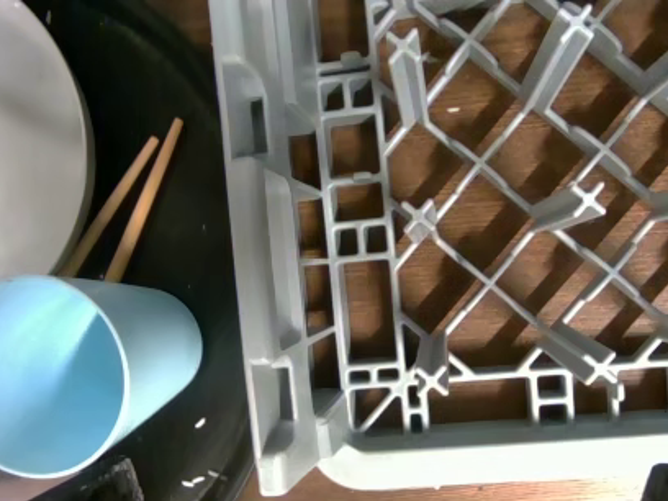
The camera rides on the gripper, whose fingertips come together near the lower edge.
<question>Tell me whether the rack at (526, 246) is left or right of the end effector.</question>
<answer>right</answer>
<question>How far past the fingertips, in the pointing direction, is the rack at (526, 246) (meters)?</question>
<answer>0.172</answer>
